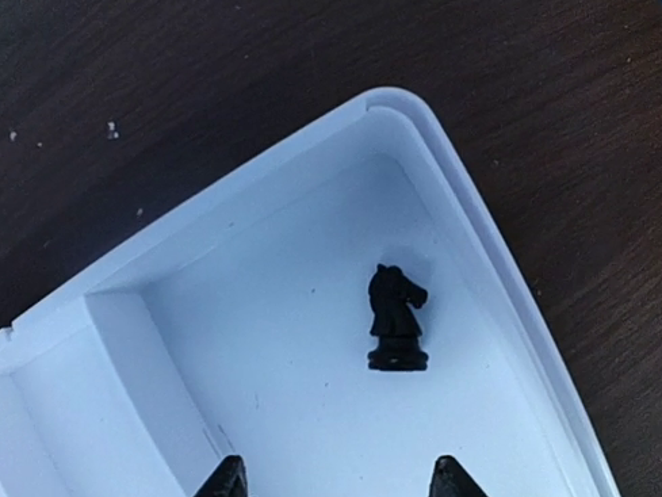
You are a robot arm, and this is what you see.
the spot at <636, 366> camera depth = 131 mm
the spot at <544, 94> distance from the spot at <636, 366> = 99 mm
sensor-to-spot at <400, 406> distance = 139 mm
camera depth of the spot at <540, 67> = 139 mm
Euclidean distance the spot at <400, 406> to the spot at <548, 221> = 76 mm
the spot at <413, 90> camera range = 145 mm
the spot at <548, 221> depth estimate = 137 mm
